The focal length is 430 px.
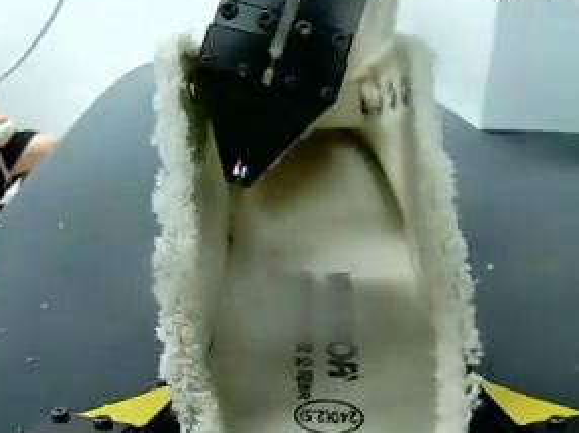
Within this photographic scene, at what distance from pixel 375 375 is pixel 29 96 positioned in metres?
1.751

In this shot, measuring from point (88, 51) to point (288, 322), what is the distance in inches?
62.30

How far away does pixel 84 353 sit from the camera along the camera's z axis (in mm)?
147

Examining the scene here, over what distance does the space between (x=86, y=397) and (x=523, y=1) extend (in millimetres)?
402

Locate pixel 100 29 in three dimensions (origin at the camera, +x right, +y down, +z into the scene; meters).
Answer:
(-0.694, -0.675, 1.333)

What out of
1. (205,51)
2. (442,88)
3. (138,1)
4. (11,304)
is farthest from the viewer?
(138,1)

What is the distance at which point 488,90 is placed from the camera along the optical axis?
1.106 feet

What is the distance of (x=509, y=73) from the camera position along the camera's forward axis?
13.02 inches

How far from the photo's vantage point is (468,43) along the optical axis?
13.66 inches

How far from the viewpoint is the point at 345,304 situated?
0.129 m

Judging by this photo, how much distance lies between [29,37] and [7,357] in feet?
5.310

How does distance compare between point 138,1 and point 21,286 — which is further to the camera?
point 138,1

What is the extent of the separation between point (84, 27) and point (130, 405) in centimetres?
159.9

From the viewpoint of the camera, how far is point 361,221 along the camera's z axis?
0.505 ft

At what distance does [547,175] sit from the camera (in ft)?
0.918

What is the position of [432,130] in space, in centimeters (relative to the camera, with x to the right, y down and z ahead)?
(3.9, -2.4, 11.1)

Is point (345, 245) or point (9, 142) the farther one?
point (9, 142)

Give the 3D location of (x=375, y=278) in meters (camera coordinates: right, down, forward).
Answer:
(0.028, 0.020, 0.135)

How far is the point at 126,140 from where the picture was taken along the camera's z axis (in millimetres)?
337

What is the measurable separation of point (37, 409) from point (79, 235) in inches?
4.47

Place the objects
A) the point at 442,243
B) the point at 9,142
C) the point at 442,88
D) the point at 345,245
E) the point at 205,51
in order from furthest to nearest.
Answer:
the point at 9,142
the point at 442,88
the point at 345,245
the point at 205,51
the point at 442,243

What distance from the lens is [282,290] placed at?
135mm

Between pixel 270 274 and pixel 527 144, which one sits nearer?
pixel 270 274
